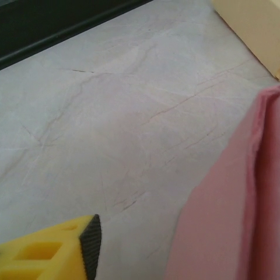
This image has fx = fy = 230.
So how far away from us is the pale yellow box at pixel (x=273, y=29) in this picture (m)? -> 0.156 meters
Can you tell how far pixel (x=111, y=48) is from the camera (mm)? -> 195 millimeters
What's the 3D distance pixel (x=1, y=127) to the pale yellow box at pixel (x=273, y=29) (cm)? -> 20.1 centimeters
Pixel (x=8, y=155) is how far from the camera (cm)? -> 14.8 centimeters
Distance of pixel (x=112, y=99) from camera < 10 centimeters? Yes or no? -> no
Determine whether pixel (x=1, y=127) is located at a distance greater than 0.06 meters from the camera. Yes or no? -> yes
